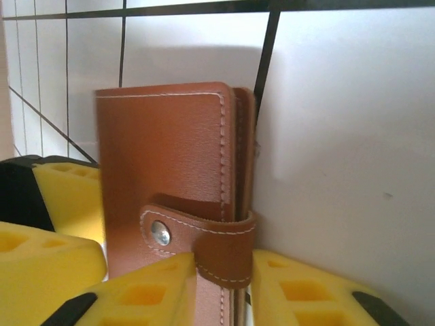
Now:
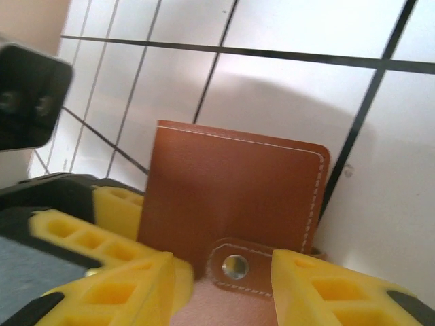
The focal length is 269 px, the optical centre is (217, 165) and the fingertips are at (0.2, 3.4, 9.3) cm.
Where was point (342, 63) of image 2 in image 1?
[237, 9]
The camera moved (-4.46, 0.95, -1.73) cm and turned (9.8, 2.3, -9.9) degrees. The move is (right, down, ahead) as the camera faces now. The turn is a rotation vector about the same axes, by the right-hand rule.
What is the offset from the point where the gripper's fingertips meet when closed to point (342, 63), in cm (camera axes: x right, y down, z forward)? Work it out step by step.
Match in image 1: (237, 9)
Lens distortion: small
With the camera's turn undone = (237, 9) rotated by (-9.8, -2.3, 9.9) degrees = (246, 70)
Disparity in x = 246 - 342 = -96 px
Pixels from centre = 246 - 217 = 29 px
Depth = (focal length · move right - pixels from centre · move ahead) / disparity = (269 · (-4.46) - 29 · (-1.73)) / (-96) = (-1199.74 - (-50.17)) / (-96) = -1149.57 / (-96) = 12.0 cm
Right of the camera = (x - centre x) · depth / focal length = (342 - 217) · 12.0 / 269 = 5.6 cm
Down from the camera = (y - centre y) · depth / focal length = (63 - 165) · 12.0 / 269 = -4.6 cm
Offset = (right, down, depth) - fingertips = (5.6, -4.6, 12.0) - (0.2, 3.4, 9.3) = (5.4, -8.0, 2.7) cm
Would closing now pinch that exact spot? no
